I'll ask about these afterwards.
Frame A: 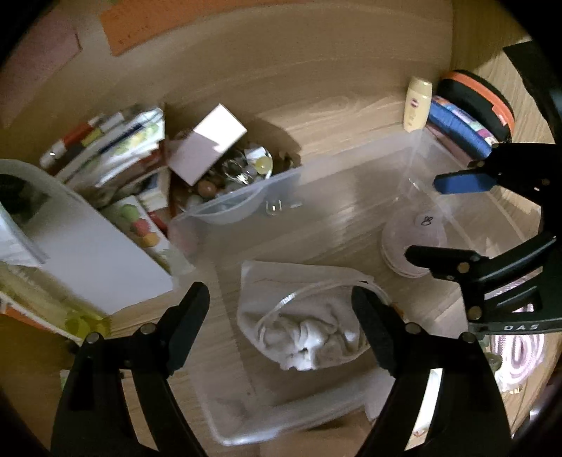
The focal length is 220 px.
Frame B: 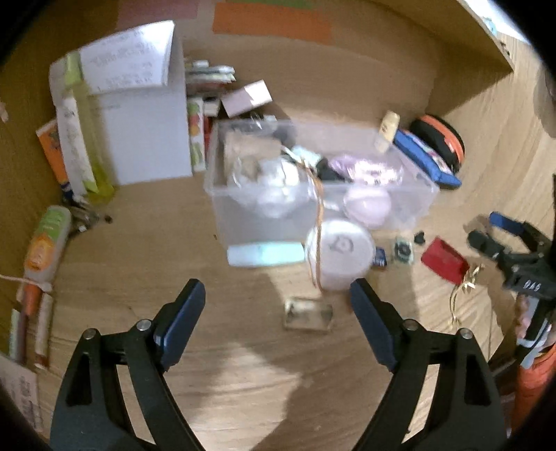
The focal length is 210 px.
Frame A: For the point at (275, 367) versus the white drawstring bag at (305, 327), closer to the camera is the white drawstring bag at (305, 327).
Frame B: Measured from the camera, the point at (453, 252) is 9 inches away.
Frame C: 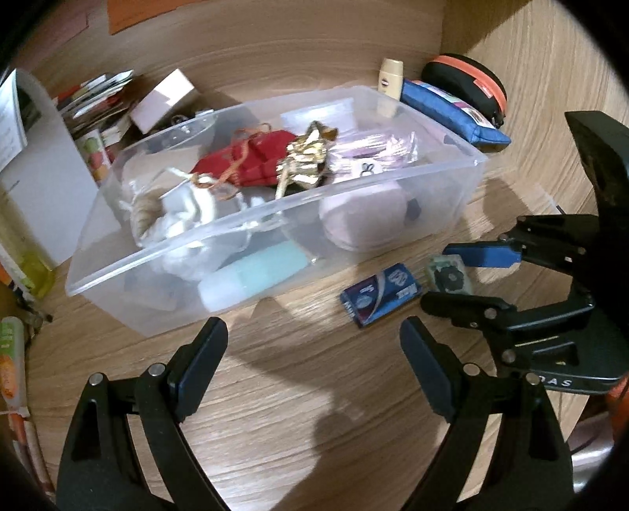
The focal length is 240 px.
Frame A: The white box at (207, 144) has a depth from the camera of 6 inches.
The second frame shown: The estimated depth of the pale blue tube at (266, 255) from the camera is 7 inches.
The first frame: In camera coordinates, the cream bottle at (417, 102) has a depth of 9 inches.
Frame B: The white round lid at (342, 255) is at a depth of 7 inches.
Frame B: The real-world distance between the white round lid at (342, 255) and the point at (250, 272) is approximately 3 inches.
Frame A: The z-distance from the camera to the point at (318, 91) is 9 inches.
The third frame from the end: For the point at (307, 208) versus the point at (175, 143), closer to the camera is the point at (175, 143).
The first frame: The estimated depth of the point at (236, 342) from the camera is 6 inches.
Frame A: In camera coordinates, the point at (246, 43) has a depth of 6 inches.
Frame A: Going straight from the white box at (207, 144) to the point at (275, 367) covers 8 inches.
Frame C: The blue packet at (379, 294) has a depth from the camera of 6 inches.
